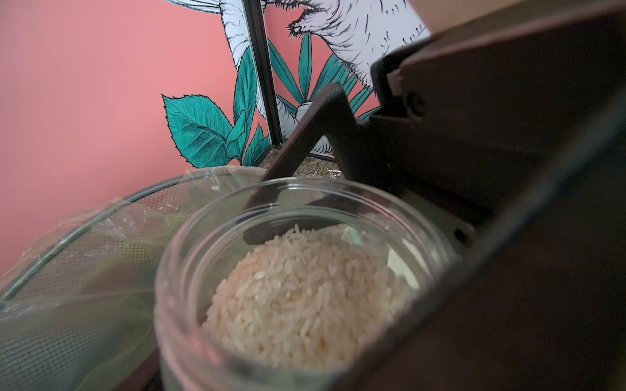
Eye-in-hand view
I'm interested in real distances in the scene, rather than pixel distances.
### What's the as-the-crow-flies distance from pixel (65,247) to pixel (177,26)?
Measured point to point, pixel (65,247) and pixel (177,26) are 41.2 cm apart.

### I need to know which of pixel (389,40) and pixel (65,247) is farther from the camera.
Looking at pixel (389,40) and pixel (65,247), the one further back is pixel (389,40).

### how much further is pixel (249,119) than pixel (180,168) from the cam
From the camera, pixel (249,119) is more distant than pixel (180,168) by 17.5 cm.

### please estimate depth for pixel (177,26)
Along the camera's viewing axis, pixel (177,26) is 41.5 cm out.

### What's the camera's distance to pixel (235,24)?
The range from the camera to pixel (235,24) is 53.1 cm.

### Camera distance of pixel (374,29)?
From the lens, pixel (374,29) is about 47.5 cm away.

